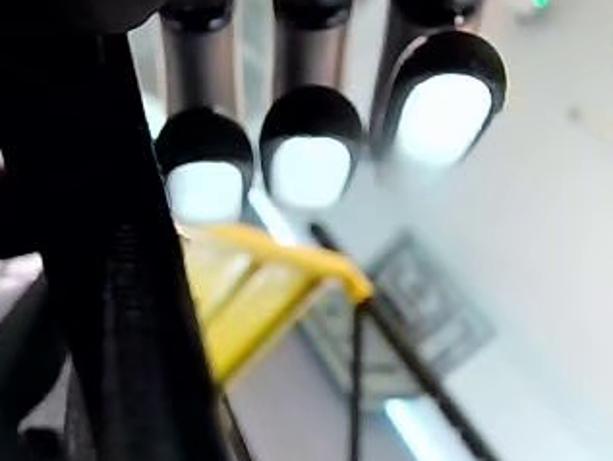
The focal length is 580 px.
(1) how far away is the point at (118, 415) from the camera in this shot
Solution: The depth is 0.05 m.
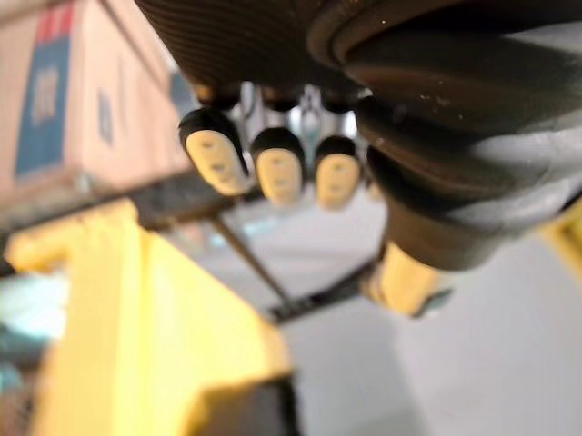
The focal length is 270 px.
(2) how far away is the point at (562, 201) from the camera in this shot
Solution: The depth is 0.09 m.
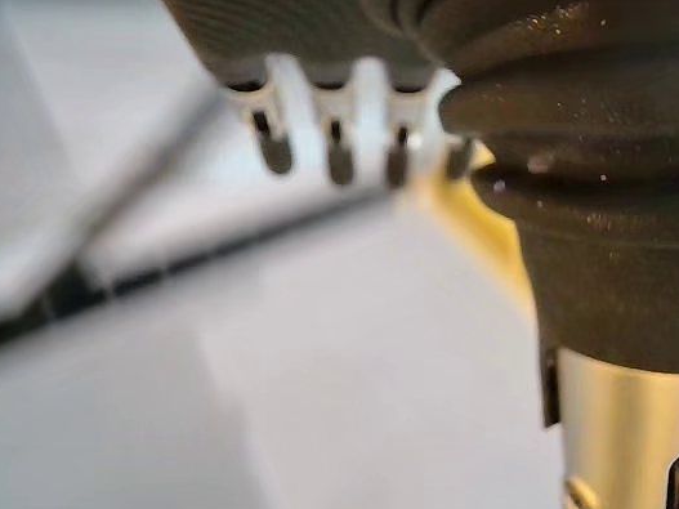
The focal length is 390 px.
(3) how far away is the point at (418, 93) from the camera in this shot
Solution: The depth is 0.14 m.
